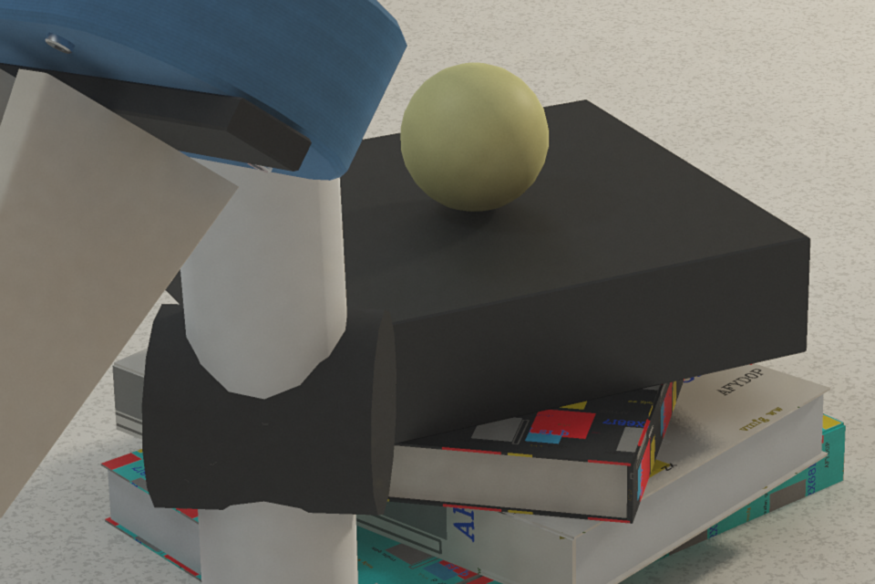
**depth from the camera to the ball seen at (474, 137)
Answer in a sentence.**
From the lens, the ball seen at (474, 137) is about 43.4 in away.

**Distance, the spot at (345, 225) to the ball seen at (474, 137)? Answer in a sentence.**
A straight line from the spot at (345, 225) to the ball seen at (474, 137) would be 2.5 in long.

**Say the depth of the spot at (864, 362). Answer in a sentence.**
Judging by eye, the spot at (864, 362) is 51.5 in from the camera.

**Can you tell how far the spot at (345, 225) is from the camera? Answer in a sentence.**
From the lens, the spot at (345, 225) is about 44.3 in away.

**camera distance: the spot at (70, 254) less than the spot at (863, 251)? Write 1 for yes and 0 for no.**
1

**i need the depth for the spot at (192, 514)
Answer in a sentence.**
Seen from the camera, the spot at (192, 514) lies at a depth of 44.4 in.

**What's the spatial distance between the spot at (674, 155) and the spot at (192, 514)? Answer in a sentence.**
The distance of the spot at (674, 155) from the spot at (192, 514) is about 9.5 in.

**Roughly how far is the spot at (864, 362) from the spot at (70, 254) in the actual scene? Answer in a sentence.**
The straight-line distance between the spot at (864, 362) and the spot at (70, 254) is 33.3 in.

